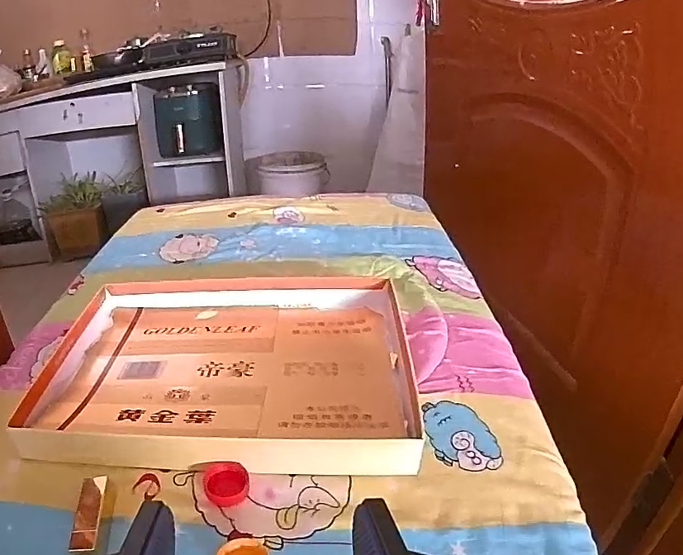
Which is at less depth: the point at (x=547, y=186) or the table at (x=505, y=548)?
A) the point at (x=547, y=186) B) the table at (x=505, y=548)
B
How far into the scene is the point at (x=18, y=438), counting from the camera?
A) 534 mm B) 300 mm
B
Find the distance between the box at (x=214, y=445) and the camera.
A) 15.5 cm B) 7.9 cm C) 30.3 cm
C
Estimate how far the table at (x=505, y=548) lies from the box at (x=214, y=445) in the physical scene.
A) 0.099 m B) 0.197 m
B
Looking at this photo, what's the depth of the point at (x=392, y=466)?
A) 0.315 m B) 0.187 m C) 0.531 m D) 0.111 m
A
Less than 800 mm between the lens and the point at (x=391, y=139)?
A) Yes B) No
B
